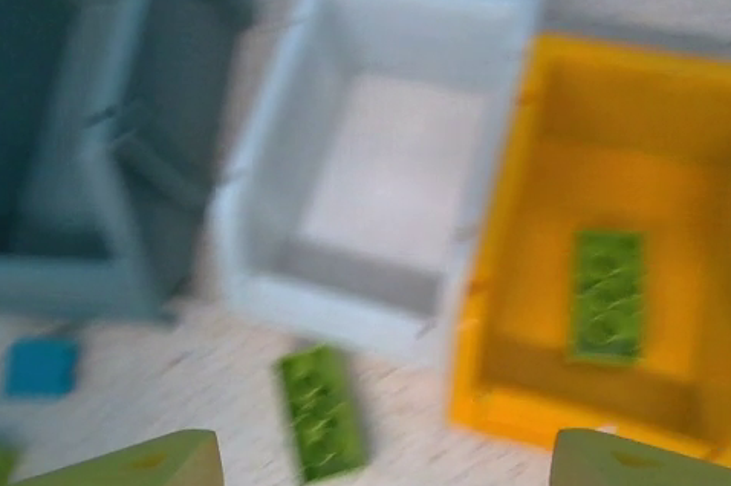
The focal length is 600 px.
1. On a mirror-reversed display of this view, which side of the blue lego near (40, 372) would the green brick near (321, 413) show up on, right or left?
left
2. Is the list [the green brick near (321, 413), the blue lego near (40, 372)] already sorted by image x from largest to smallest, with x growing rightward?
yes
